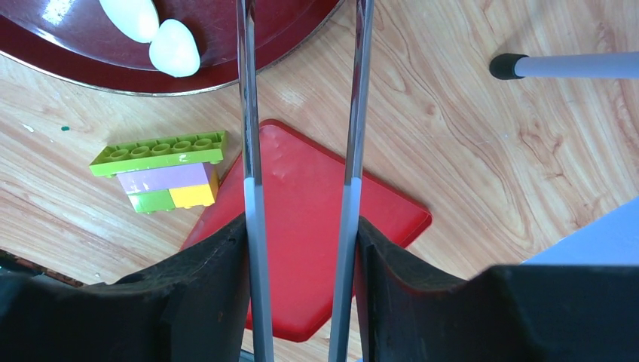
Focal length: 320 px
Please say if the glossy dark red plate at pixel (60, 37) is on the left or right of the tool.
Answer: Left
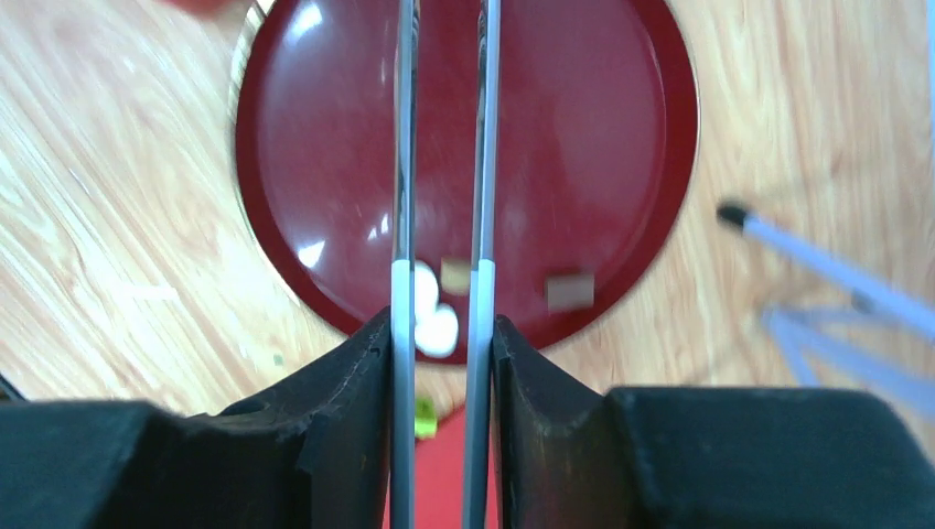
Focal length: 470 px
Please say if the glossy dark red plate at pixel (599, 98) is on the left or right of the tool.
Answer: Right
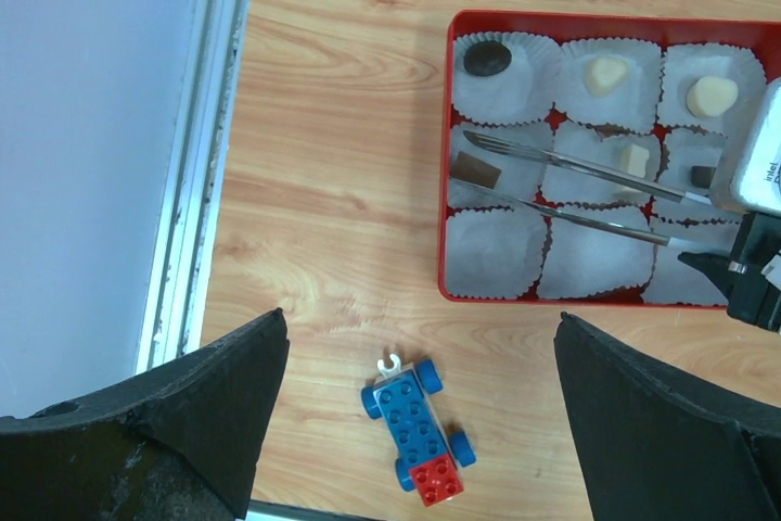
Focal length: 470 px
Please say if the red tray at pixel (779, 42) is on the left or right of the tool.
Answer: Right
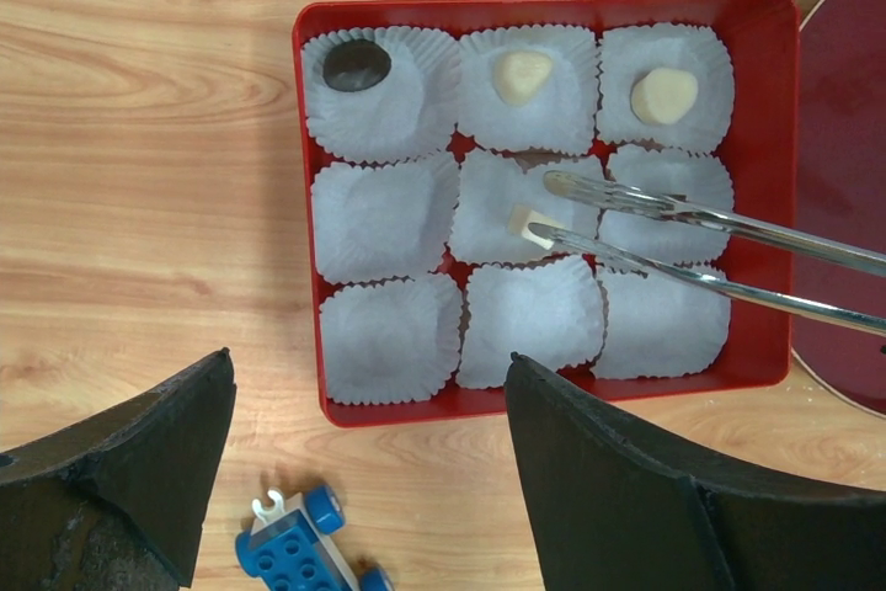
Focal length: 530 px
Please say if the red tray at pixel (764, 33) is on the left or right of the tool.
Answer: Right
